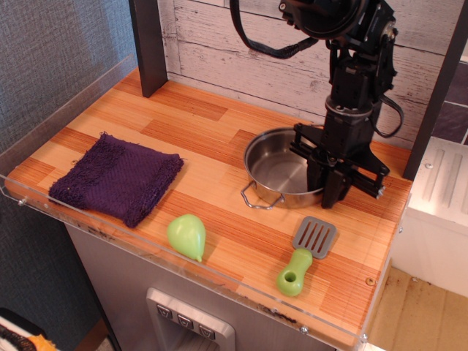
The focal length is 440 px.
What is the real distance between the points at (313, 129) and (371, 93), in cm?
7.8
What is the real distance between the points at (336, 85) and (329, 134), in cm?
4.8
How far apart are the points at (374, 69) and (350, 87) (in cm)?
2.3
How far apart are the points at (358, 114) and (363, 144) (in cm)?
5.1
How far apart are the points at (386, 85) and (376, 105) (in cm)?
2.4
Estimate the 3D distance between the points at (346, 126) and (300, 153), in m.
0.071
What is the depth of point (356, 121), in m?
0.381
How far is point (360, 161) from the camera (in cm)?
39.4
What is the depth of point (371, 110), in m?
0.378
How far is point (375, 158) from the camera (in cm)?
40.0
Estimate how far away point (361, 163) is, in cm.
39.2
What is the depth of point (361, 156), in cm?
40.1
